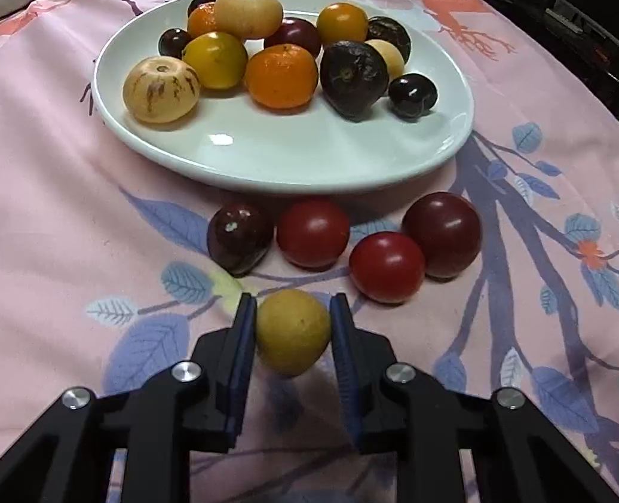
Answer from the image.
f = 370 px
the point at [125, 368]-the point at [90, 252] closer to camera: point at [125, 368]
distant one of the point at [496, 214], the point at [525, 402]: point at [496, 214]
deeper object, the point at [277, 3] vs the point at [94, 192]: point at [277, 3]
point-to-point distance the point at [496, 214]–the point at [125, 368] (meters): 0.21
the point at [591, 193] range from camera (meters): 0.23
